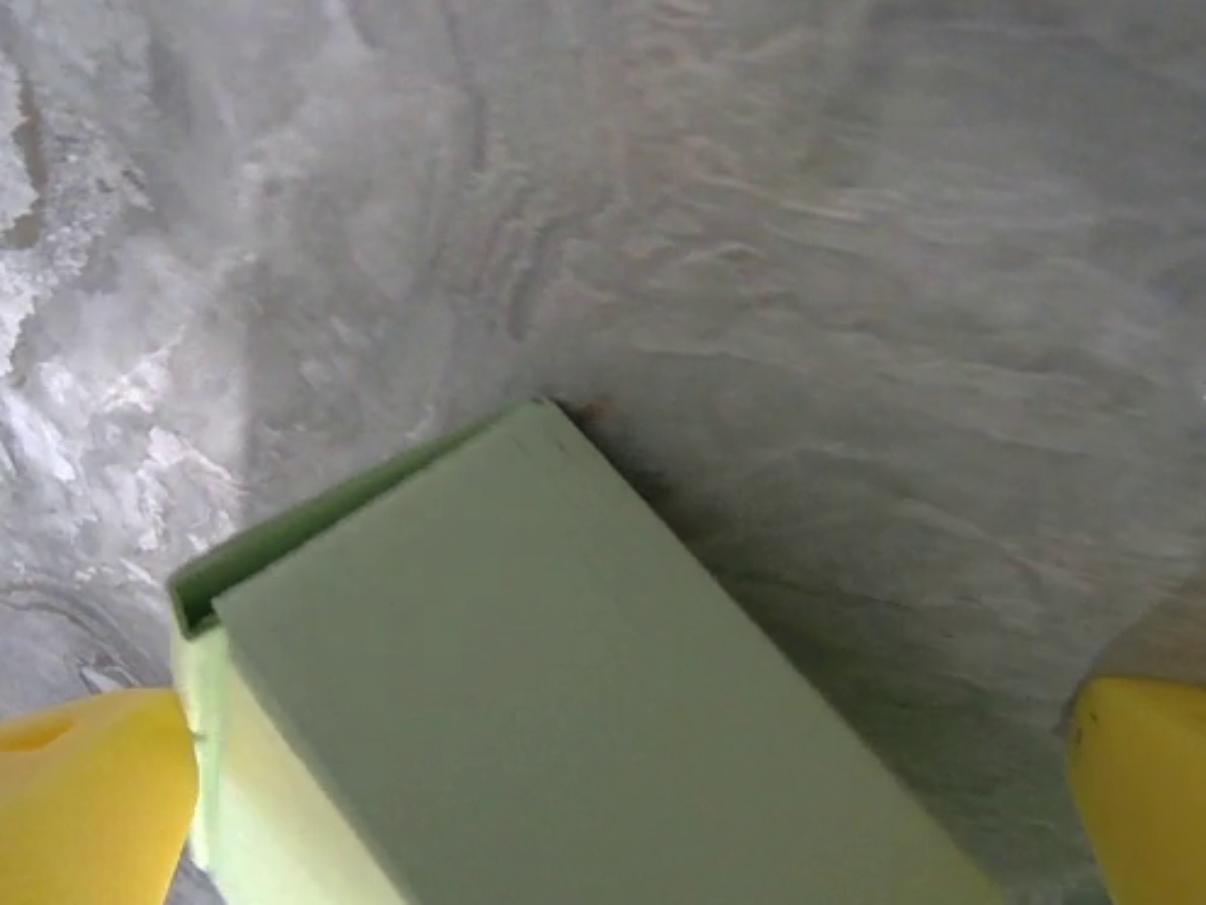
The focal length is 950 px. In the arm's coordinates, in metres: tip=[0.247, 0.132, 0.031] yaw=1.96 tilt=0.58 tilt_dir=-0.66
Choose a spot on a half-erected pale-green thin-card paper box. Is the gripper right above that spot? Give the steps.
Half-erected pale-green thin-card paper box: at (489, 721)
Spot straight below the gripper: (718, 574)
Error right in the picture: about -0.005 m
Error up in the picture: about 0.017 m (as if seen from straight overhead; perspective puts the point's pixel below the landing spot)
Picture right, in the arm's axes = (cos(yaw), sin(yaw)) = (cos(1.96), sin(1.96)) = (-0.379, 0.925)
Picture up, in the arm's axes = (-sin(yaw), cos(yaw)) = (-0.925, -0.379)
Move = error right * picture right + error up * picture up = -0.005 * (-0.379, 0.925) + 0.017 * (-0.925, -0.379) = (-0.014, -0.011) m
Goal = tip + move = (0.247, 0.132) + (-0.014, -0.011) = (0.233, 0.121) m
Distance to move = sqrt((-0.014)^2 + (-0.011)^2) = 0.018 m
Lined up (within 0.02 m)? 0.018 < 0.02, so yes
